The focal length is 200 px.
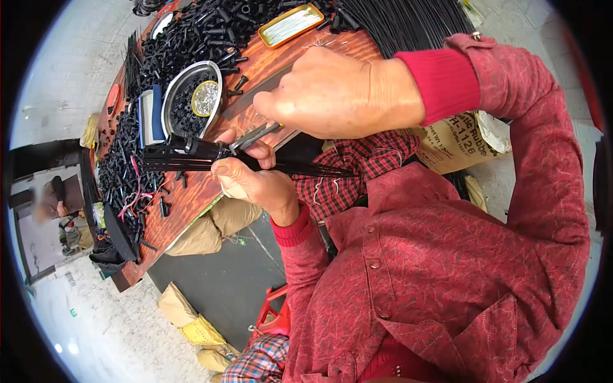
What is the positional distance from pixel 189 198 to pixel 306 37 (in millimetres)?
502

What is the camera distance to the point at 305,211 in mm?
296

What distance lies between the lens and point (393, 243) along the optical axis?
0.697ft

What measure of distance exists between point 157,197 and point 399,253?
68.4cm

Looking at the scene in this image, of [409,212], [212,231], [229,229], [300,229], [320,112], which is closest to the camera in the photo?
[320,112]

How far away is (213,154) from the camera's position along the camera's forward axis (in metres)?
0.18

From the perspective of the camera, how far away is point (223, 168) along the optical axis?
0.19 metres

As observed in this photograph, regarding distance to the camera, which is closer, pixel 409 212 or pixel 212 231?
pixel 409 212

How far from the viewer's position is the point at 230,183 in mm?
215

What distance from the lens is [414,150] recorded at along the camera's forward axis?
47.7 centimetres

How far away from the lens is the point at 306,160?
67.9 cm

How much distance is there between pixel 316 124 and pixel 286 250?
22.2 cm

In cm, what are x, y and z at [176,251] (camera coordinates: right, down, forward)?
(-70.6, 34.3, 82.1)

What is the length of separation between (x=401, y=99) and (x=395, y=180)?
35.0cm

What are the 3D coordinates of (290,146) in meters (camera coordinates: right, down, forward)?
(-0.061, -0.127, 0.617)

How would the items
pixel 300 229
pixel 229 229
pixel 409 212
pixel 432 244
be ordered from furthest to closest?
pixel 229 229 > pixel 300 229 > pixel 409 212 > pixel 432 244

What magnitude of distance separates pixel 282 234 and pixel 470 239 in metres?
0.24

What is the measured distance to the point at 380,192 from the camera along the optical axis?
1.357 ft

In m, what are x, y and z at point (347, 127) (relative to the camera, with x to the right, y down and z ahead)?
(0.028, -0.044, 0.142)

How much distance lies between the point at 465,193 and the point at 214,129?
1326 mm

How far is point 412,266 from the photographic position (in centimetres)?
17.8

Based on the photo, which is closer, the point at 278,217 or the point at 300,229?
the point at 278,217

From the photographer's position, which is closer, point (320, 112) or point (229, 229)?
point (320, 112)
